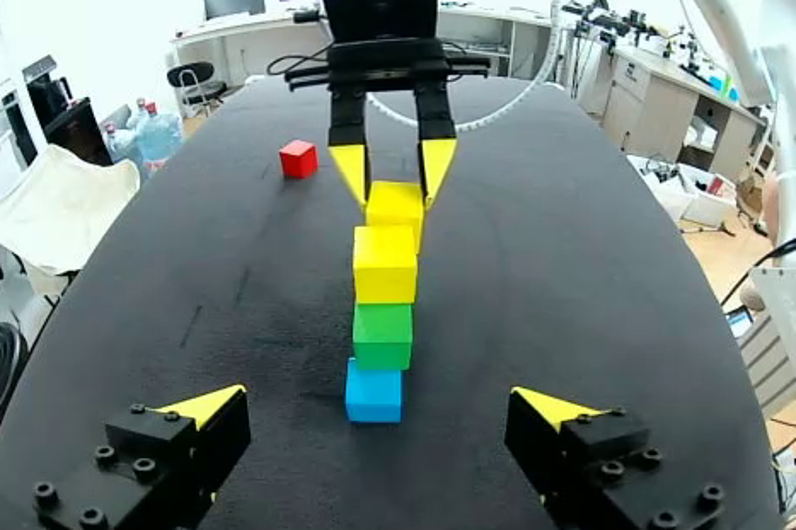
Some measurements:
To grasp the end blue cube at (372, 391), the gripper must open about 3.0cm.
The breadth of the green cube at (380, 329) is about 3.0cm.
